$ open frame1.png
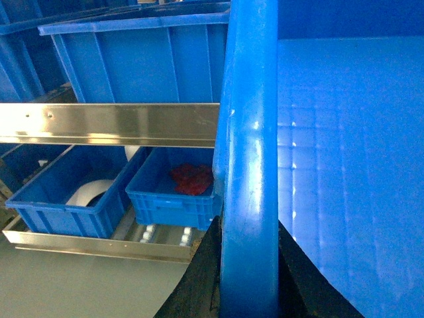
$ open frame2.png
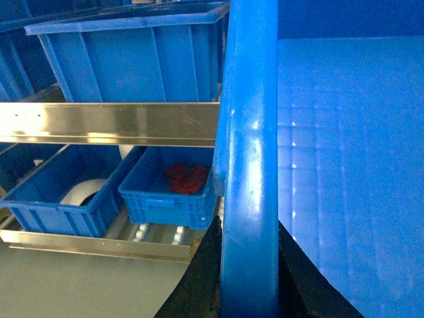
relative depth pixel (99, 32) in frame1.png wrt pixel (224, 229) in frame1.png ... 38.0 centimeters.
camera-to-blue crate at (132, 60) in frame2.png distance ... 48.3 centimeters.
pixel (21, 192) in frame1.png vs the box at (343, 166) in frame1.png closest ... The box at (343, 166) in frame1.png.
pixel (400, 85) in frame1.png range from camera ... 26.1 centimeters.
